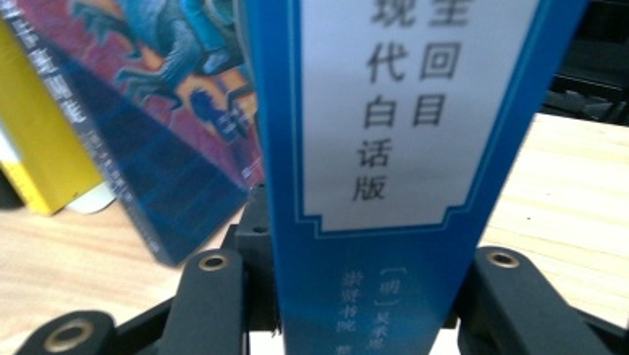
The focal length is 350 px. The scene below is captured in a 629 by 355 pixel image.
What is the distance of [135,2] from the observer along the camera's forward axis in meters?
0.15

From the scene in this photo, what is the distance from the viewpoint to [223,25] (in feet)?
0.66

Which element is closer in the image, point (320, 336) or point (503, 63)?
point (503, 63)

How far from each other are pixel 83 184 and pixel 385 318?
218 millimetres

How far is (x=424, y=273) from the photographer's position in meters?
0.06

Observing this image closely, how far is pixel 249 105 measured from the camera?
22.2 centimetres

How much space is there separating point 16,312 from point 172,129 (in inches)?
4.31

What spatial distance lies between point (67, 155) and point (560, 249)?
0.29 metres

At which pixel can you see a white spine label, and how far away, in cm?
[403, 146], 4.6 cm

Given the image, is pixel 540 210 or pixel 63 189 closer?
pixel 63 189

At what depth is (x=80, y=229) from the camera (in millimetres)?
198

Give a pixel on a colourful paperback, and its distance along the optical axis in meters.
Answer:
(168, 129), 0.170 meters

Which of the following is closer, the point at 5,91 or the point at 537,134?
the point at 5,91

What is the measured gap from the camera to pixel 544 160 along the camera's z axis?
0.909 ft

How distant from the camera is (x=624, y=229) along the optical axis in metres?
0.22

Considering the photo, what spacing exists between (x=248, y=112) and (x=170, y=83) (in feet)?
0.19

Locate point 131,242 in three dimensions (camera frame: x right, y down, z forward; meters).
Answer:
(-0.102, 0.036, 0.193)

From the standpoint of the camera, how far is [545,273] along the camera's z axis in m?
0.19

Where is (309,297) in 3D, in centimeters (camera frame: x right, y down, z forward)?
(-0.1, 2.2, 6.3)
